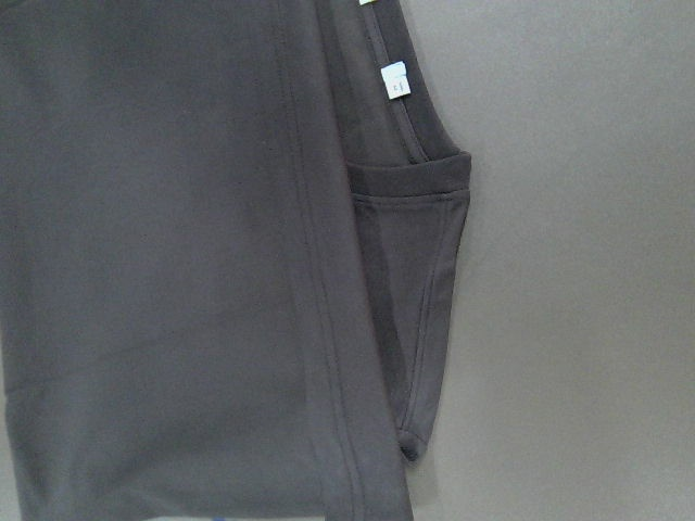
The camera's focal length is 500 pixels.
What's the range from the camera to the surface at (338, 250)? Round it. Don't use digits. twenty-seven centimetres
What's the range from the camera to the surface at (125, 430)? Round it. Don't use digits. thirty centimetres
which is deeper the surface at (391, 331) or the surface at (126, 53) the surface at (126, 53)
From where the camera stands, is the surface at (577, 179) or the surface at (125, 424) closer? the surface at (577, 179)
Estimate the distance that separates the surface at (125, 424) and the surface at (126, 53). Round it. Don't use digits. twenty-three centimetres
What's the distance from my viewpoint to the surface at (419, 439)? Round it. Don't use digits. twenty-six centimetres
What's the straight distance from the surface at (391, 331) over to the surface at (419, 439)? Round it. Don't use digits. six centimetres
